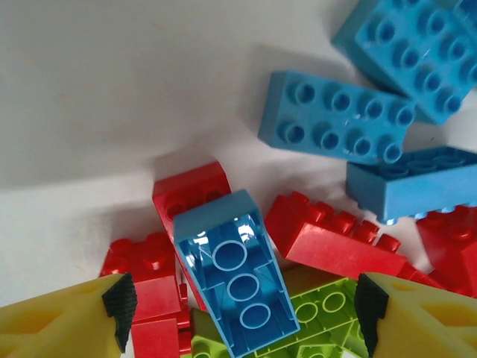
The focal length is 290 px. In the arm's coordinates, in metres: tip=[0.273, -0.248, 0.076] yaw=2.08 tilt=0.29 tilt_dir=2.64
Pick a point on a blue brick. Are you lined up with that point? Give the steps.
Blue brick: at (238, 287)
Where the gripper would land: (233, 261)
Gap right in the image: about 0.003 m
Gap up in the image: about -0.015 m
Image right, in the arm's axes = (cos(yaw), sin(yaw)) = (cos(2.08), sin(2.08)) = (-0.487, 0.873)
Image up, in the arm's axes = (-sin(yaw), cos(yaw)) = (-0.873, -0.487)
Move = gap right * image right + gap up * image up = 0.003 * (-0.487, 0.873) + (-0.015) * (-0.873, -0.487) = (0.012, 0.010) m
Goal = tip + move = (0.273, -0.248) + (0.012, 0.010) = (0.285, -0.238) m
Length of the move = sqrt(0.012^2 + 0.010^2) = 0.016 m
Lined up (within 0.02 m)? 0.016 < 0.02, so yes
